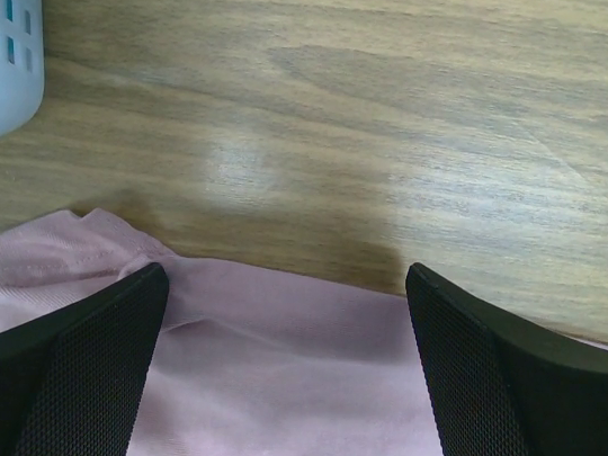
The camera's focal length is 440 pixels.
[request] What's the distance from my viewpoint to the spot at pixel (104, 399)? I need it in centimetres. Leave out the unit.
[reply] 10.4
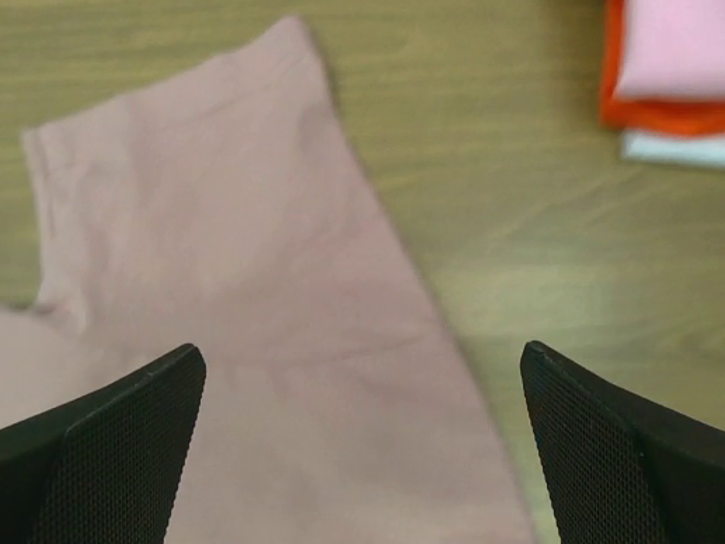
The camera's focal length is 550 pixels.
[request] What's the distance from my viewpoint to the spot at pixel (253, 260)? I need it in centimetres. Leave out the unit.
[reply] 29.1
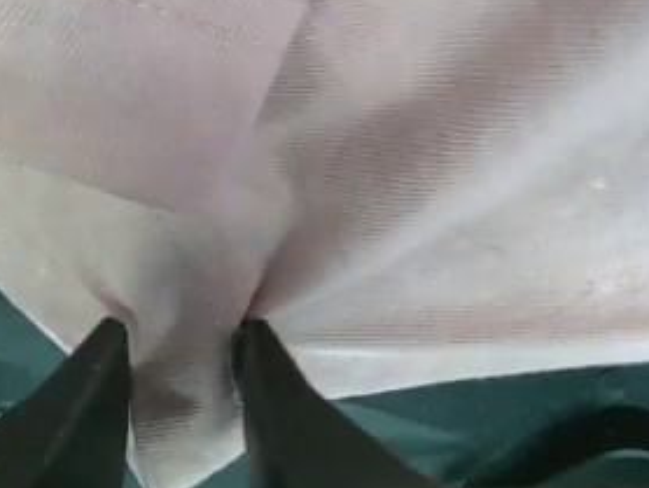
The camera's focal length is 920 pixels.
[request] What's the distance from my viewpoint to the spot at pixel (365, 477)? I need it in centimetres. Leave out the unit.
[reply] 8.6
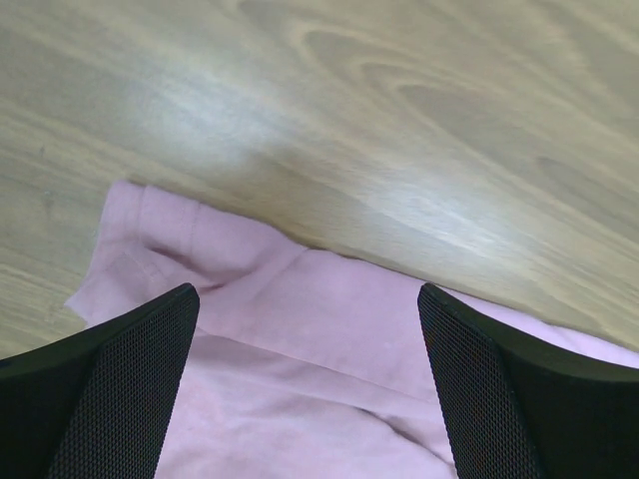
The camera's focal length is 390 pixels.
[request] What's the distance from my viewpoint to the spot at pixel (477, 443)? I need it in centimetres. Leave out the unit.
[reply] 9.4
